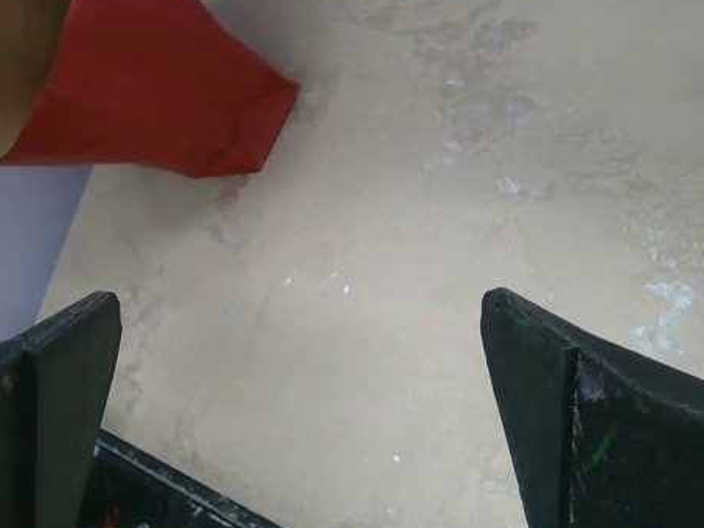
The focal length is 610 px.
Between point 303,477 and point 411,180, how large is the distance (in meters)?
0.301

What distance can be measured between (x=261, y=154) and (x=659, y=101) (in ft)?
1.321

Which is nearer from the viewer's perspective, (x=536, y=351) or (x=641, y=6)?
(x=536, y=351)

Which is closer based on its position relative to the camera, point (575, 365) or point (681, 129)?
point (575, 365)

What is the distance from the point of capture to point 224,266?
2.274 feet

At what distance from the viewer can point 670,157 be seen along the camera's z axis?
19.67 inches

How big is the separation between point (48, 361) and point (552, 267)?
0.471m

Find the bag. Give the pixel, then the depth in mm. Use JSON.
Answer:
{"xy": [131, 56], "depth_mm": 561}

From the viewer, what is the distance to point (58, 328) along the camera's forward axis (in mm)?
111

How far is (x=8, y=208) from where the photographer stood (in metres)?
0.807

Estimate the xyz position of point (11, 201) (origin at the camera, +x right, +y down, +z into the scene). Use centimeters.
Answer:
(-47.5, -8.7, 81.0)

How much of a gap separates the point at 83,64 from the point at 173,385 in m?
0.357

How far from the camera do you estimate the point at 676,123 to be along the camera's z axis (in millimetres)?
504

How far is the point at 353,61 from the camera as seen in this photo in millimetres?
684

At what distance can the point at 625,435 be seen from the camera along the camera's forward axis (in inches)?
3.43

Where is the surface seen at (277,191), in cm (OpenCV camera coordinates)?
(-8.5, -8.2, 68.5)

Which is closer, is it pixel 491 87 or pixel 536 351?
pixel 536 351

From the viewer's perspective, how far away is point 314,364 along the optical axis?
1.981ft
